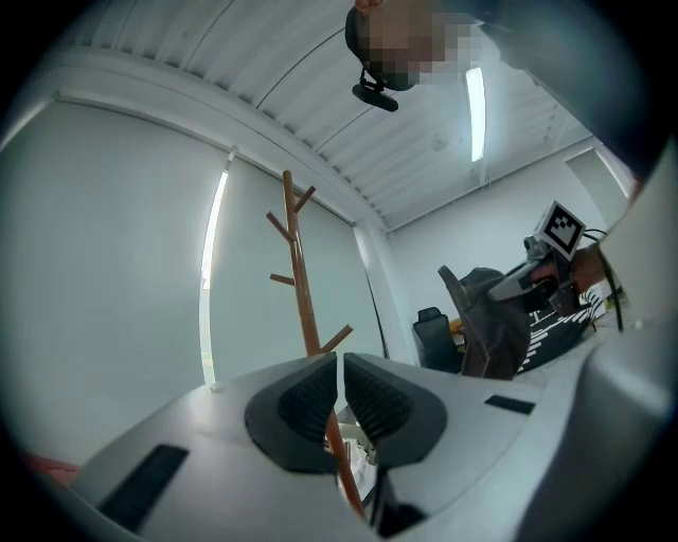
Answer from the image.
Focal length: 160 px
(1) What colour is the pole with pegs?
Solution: Reddish brown
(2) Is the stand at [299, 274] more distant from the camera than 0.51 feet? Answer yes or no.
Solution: Yes
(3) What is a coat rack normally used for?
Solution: It is used for hanging up coats, hats and bags.
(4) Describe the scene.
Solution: A fisheye view looks past a gripper's dark jaws into a bright room with pale blinds and a ribbed white ceiling. A person with a blurred face leans in from the top, and a second gripper with a black-and-white marker holds a dark grey item on the right. A brown pole with short pegs rises near the middle.
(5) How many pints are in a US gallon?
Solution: There are 8 US pints in a US gallon.
